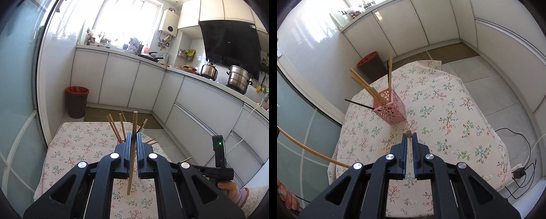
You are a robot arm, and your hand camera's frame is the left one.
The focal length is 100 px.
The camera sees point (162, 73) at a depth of 135 cm.
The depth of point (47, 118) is 36 cm.
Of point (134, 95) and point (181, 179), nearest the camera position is point (181, 179).
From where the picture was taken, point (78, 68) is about 101 cm away.
